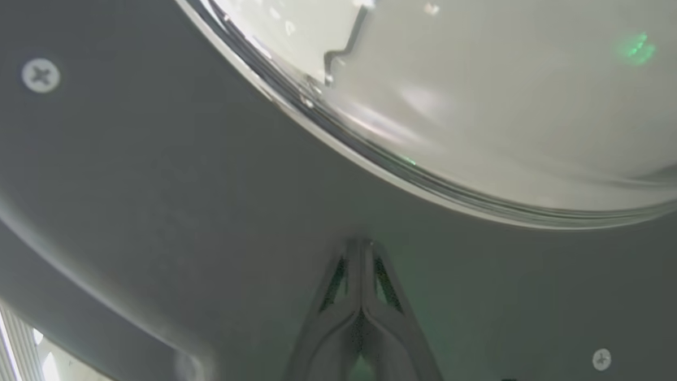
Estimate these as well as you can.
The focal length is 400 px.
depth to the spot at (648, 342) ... 0.13 m
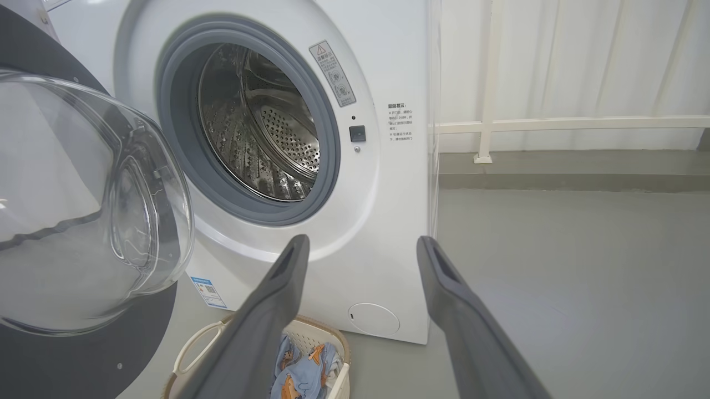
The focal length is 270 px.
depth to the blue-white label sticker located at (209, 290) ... 0.67 m
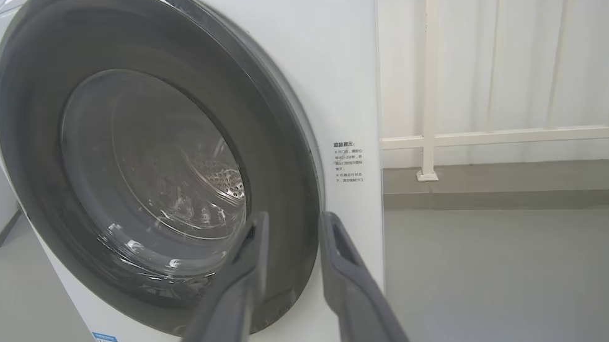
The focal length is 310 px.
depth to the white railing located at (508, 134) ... 1.02 m
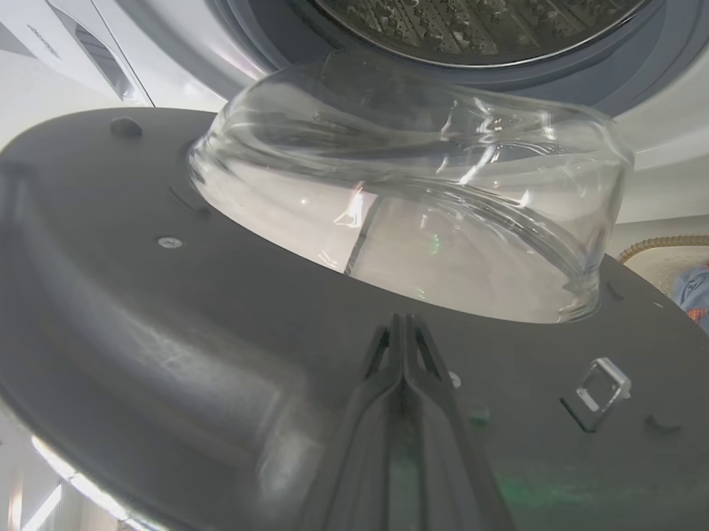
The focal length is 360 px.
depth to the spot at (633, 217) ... 0.47 m
